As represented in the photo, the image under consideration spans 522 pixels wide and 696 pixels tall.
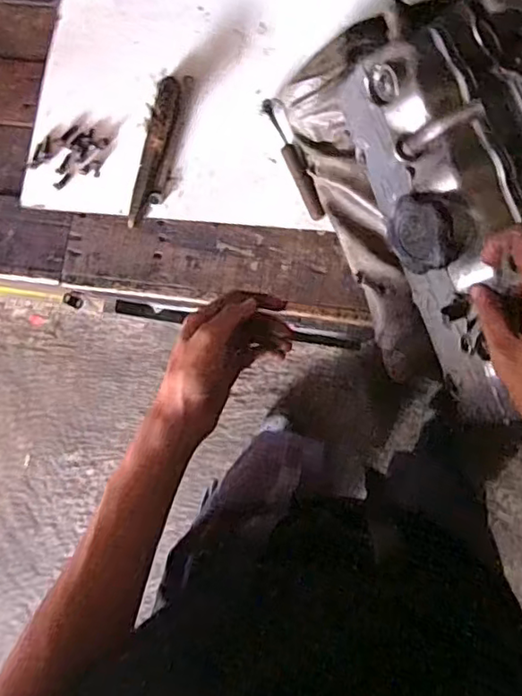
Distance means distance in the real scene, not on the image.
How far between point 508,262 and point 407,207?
12.0cm

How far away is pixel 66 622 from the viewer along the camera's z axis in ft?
1.507

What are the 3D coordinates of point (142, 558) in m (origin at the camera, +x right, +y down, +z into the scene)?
(-0.085, 0.141, 0.493)

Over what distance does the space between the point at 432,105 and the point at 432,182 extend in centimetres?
6.1

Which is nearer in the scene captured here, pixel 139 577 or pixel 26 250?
pixel 139 577

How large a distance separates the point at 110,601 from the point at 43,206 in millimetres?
505

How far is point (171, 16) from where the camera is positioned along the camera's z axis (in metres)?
0.754

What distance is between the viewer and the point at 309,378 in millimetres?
1392

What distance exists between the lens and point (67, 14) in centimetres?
76.8

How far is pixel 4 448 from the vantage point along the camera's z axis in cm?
147.7

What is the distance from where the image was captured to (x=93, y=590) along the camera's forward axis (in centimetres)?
46.8

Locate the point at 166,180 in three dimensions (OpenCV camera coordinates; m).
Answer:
(-0.124, -0.228, 0.760)

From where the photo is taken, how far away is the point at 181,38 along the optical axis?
757mm

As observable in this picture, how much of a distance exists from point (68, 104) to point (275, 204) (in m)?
0.319

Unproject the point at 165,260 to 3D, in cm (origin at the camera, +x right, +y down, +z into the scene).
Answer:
(-12.3, -12.4, 77.0)

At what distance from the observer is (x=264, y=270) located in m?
0.757

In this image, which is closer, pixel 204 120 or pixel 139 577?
pixel 139 577

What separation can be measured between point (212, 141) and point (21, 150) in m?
0.270

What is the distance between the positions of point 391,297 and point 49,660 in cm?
44.3

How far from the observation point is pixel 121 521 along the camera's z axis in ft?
1.556
